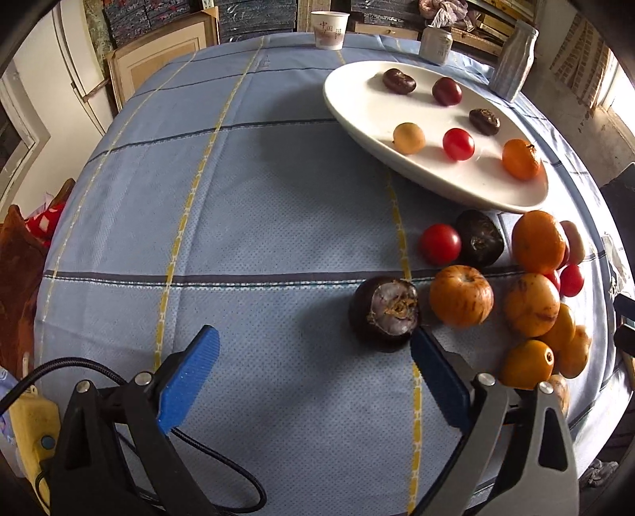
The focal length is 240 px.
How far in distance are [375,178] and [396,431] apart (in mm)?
178

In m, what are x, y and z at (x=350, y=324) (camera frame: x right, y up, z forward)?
(0.021, -0.036, 0.135)

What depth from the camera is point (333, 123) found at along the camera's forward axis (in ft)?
0.70

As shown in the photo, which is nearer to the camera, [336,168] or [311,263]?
[311,263]

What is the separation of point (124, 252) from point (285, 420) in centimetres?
16.9

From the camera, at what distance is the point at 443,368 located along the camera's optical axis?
7.6 centimetres

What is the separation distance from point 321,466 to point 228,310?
10.8 cm

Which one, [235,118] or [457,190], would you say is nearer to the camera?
[457,190]

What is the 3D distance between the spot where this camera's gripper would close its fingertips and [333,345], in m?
0.02

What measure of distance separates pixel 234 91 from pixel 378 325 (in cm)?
31.9

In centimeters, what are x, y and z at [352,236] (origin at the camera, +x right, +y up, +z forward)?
(2.5, 1.7, 15.8)

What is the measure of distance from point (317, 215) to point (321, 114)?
0.437 ft

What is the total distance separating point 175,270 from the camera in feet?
0.48

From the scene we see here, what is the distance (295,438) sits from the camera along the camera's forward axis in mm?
108

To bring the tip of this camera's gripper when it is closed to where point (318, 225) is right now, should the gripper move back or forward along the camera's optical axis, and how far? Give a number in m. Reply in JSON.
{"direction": "forward", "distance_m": 0.032}

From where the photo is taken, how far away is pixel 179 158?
0.632ft

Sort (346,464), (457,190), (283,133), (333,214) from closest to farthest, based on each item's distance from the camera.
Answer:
1. (346,464)
2. (457,190)
3. (333,214)
4. (283,133)

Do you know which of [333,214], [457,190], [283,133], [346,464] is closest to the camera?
[346,464]

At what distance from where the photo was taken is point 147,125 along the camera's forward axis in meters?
0.22

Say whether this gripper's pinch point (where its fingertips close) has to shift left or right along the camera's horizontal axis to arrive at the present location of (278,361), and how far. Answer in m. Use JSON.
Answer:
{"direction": "left", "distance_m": 0.019}

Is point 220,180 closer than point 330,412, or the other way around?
point 330,412

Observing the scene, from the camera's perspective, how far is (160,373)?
0.226 feet

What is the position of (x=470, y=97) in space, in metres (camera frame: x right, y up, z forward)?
(0.215, 0.225, 0.225)

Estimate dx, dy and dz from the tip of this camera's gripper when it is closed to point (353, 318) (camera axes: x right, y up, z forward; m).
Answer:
(0.021, 0.006, -0.009)

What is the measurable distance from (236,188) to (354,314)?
12.8 cm

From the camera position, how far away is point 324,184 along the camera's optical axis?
178 mm

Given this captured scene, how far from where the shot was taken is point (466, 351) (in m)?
0.13
